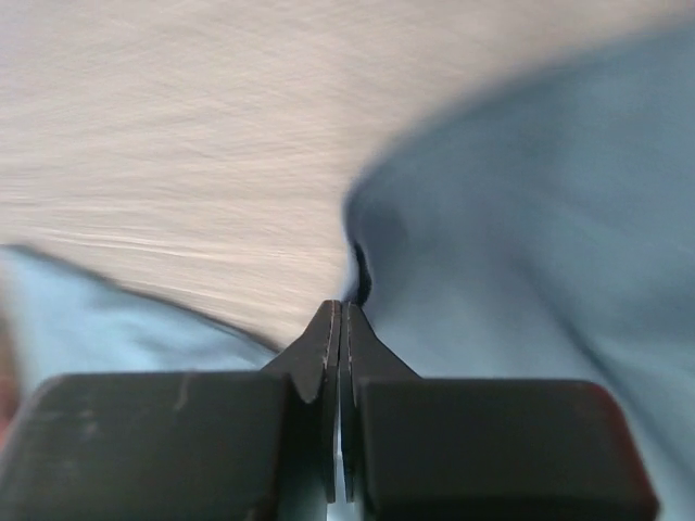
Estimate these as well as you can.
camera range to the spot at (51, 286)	36 cm
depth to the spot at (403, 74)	16 cm
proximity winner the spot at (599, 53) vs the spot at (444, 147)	the spot at (599, 53)
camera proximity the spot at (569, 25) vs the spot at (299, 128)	the spot at (569, 25)
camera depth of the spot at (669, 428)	14 cm
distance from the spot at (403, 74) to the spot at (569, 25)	6 cm
